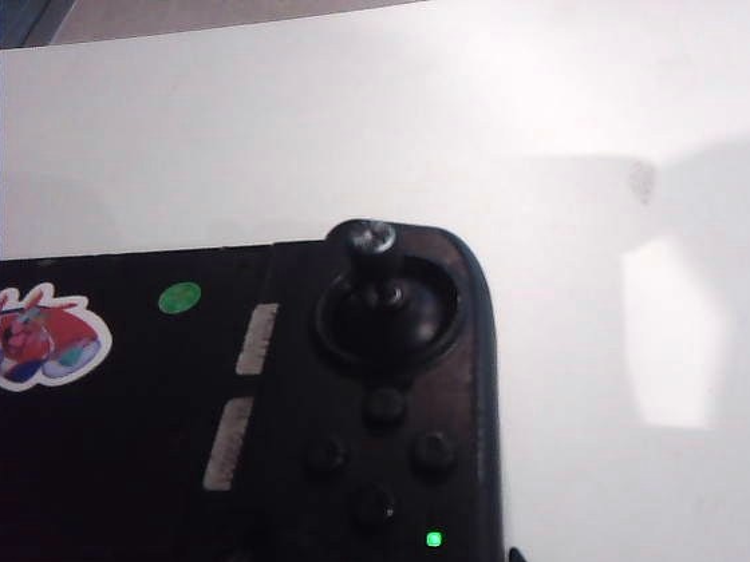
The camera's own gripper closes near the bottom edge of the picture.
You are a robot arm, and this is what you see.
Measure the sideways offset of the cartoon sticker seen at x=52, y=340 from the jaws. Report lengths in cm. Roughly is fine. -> left by 8 centimeters
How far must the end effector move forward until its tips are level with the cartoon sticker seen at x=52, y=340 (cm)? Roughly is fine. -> 5 centimeters
